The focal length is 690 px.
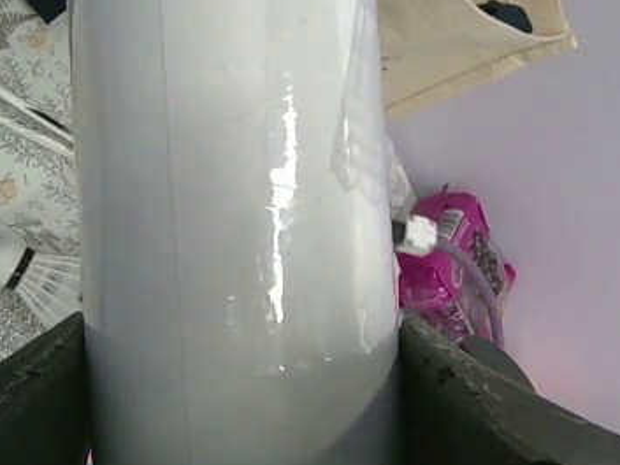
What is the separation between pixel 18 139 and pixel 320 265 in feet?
1.182

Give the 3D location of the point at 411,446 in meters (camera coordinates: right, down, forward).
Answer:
(0.018, 0.039, 0.127)

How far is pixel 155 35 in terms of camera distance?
0.357 feet

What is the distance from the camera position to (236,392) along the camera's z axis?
10.9 centimetres

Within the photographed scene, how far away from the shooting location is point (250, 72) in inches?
4.28

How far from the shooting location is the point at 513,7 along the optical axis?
0.389 m

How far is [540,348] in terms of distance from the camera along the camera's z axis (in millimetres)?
849

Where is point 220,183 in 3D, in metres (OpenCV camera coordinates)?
(-0.014, -0.008, 0.108)

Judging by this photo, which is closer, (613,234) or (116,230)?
(116,230)

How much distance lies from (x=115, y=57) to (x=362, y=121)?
0.141ft

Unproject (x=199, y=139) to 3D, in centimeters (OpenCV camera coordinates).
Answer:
(-1.8, -1.5, 10.8)

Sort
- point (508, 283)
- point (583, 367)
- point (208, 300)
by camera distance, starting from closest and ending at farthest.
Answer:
point (208, 300) → point (508, 283) → point (583, 367)

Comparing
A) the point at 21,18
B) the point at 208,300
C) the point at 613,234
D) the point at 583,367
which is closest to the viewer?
the point at 208,300

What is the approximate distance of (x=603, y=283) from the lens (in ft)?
2.495

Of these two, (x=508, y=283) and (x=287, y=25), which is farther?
(x=508, y=283)

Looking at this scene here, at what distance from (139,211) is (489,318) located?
66.9 centimetres

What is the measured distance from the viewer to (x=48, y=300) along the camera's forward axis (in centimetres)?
41.4

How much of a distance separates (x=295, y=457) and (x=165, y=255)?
3.9 centimetres

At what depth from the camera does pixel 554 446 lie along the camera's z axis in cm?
8.2

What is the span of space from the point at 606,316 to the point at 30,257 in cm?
62.8

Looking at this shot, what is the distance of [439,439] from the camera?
0.359 feet

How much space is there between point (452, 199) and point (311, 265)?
66.1cm

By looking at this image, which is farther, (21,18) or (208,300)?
(21,18)
